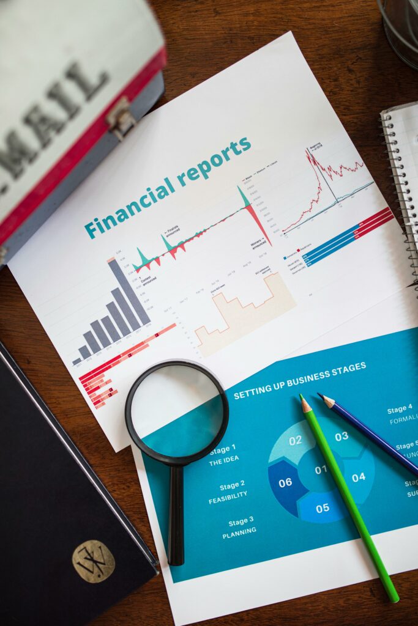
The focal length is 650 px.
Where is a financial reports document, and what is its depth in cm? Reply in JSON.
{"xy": [213, 236], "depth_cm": 50.6}
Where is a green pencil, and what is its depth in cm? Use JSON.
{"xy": [349, 500], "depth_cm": 50.6}
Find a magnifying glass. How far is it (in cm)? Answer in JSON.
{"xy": [175, 428], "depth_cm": 50.6}
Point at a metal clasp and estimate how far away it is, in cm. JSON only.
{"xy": [121, 119], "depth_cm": 44.4}
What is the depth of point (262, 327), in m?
0.509
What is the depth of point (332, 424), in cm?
51.7
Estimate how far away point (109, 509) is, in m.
0.491
